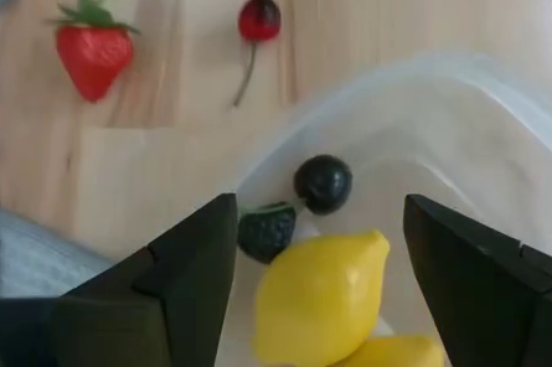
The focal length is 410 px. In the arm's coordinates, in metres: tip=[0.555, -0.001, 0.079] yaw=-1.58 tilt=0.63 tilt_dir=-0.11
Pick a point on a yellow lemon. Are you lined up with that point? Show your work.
Yellow lemon: at (320, 299)
Spot straight below the gripper: (305, 227)
Gap right in the image ≈ 0.001 m
Gap up in the image ≈ -0.026 m
Image right, in the arm's axes = (cos(yaw), sin(yaw)) = (cos(-1.58), sin(-1.58)) = (-0.009, -1.000)
Image up, in the arm's axes = (-sin(yaw), cos(yaw)) = (1.000, -0.009)
Move = gap right × image right + gap up × image up = 0.001 × (-0.009, -1.000) + (-0.026) × (1.000, -0.009) = (-0.026, -0.001) m
New position = tip + move = (0.555, -0.001) + (-0.026, -0.001) = (0.529, -0.002) m
Length of the move = √((-0.026)² + (-0.001)²) = 0.026 m
Lined up (within 0.02 m)? 0.026 ≥ 0.02, so no
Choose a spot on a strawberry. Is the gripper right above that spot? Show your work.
Strawberry: at (93, 47)
Spot straight below the gripper: (305, 227)
Gap right in the image ≈ -0.092 m
Gap up in the image ≈ 0.071 m
Image right, in the arm's axes = (cos(yaw), sin(yaw)) = (cos(-1.58), sin(-1.58)) = (-0.009, -1.000)
Image up, in the arm's axes = (-sin(yaw), cos(yaw)) = (1.000, -0.009)
Move = gap right × image right + gap up × image up = -0.092 × (-0.009, -1.000) + 0.071 × (1.000, -0.009) = (0.072, 0.091) m
New position = tip + move = (0.555, -0.001) + (0.072, 0.091) = (0.627, 0.090) m
Length of the move = √(0.072² + 0.091²) = 0.116 m
Lined up (within 0.02 m)? 0.116 ≥ 0.02, so no
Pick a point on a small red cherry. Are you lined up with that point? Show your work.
Small red cherry: at (258, 17)
Spot straight below the gripper: (305, 227)
Gap right in the image ≈ -0.024 m
Gap up in the image ≈ 0.094 m
Image right, in the arm's axes = (cos(yaw), sin(yaw)) = (cos(-1.58), sin(-1.58)) = (-0.009, -1.000)
Image up, in the arm's axes = (-sin(yaw), cos(yaw)) = (1.000, -0.009)
Move = gap right × image right + gap up × image up = -0.024 × (-0.009, -1.000) + 0.094 × (1.000, -0.009) = (0.094, 0.023) m
New position = tip + move = (0.555, -0.001) + (0.094, 0.023) = (0.649, 0.022) m
Length of the move = √(0.094² + 0.023²) = 0.097 m
Lined up (within 0.02 m)? 0.097 ≥ 0.02, so no
